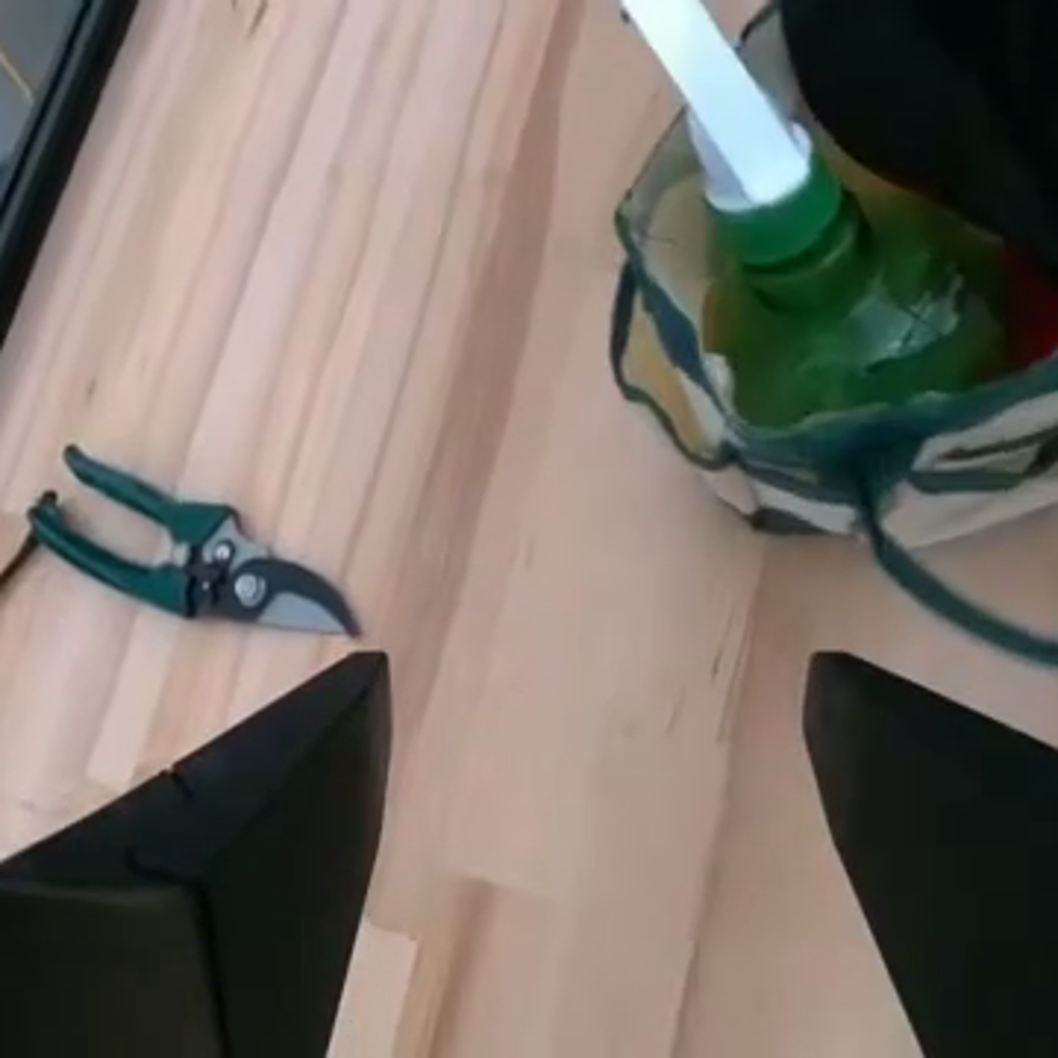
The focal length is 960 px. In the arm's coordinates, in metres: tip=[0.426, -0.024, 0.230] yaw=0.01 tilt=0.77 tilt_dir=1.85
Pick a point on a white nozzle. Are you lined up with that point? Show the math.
White nozzle: pixel (756, 151)
Going straight down, the gripper lands at: (729, 846)
Offset right in the image: about 0.027 m
Offset up in the image: about 0.129 m
Image right, in the arm's axes = (cos(yaw), sin(yaw)) = (cos(0.01), sin(0.01)) = (1.000, 0.010)
Image up, in the arm's axes = (-sin(yaw), cos(yaw)) = (-0.010, 1.000)
Move = offset right * image right + offset up * image up = 0.027 * (1.000, 0.010) + 0.129 * (-0.010, 1.000) = (0.026, 0.129) m
Goal = tip + move = (0.426, -0.024) + (0.026, 0.129) = (0.452, 0.105) m
Length of the move = sqrt(0.026^2 + 0.129^2) = 0.132 m
Lined up (within 0.02 m)? 0.132 >= 0.02, so no
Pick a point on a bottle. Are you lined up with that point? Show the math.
Bottle: pixel (847, 312)
Going straight down, the gripper lands at: (729, 846)
Offset right in the image: about 0.048 m
Offset up in the image: about 0.125 m
Image right, in the arm's axes = (cos(yaw), sin(yaw)) = (cos(0.01), sin(0.01)) = (1.000, 0.010)
Image up, in the arm's axes = (-sin(yaw), cos(yaw)) = (-0.010, 1.000)
Move = offset right * image right + offset up * image up = 0.048 * (1.000, 0.010) + 0.125 * (-0.010, 1.000) = (0.047, 0.125) m
Goal = tip + move = (0.426, -0.024) + (0.047, 0.125) = (0.473, 0.101) m
Length of the move = sqrt(0.047^2 + 0.125^2) = 0.134 m
Lined up (within 0.02 m)? 0.134 >= 0.02, so no
